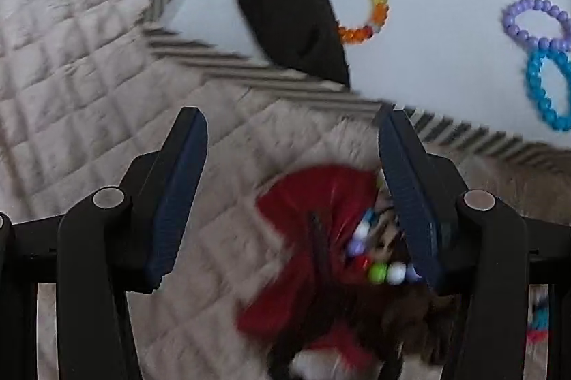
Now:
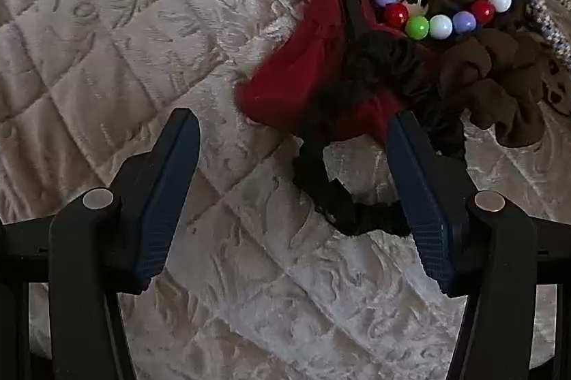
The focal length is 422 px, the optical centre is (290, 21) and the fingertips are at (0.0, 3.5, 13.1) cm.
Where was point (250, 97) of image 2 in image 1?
[245, 318]
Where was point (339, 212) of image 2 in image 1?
out of view
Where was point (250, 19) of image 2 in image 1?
[249, 263]
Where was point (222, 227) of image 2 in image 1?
out of view
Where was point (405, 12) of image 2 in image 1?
[369, 261]
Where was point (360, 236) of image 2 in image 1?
out of view
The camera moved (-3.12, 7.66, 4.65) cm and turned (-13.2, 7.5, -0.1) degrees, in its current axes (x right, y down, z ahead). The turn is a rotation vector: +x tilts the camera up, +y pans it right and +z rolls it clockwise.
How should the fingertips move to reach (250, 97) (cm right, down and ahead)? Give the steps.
Match in image 1: (245, 318)
Lens distortion: too large to triangulate
Estimated depth ~ 13.5 cm
Right of the camera = (x - centre x) * depth / focal length = (250 - 290) * 13.5 / 422 = -1.3 cm
Down from the camera = (y - centre y) * depth / focal length = (97 - 21) * 13.5 / 422 = 2.4 cm
Offset = (right, down, depth) - fingertips = (-1.3, 2.4, 13.5) - (0.0, 3.5, 13.1) = (-1.3, -1.1, 0.4) cm
Would closing now pinch that exact spot? maybe
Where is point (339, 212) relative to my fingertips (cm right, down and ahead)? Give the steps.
Match in image 1: out of view, so can't triangulate
Estimated depth ~ 12.4 cm
Right of the camera ~ 1.6 cm
Down from the camera ~ 6.1 cm
Offset = (right, down, depth) - fingertips = (1.6, 6.1, 12.4) - (0.0, 3.5, 13.1) = (1.6, 2.6, -0.7) cm
Would closing now pinch that exact spot? no
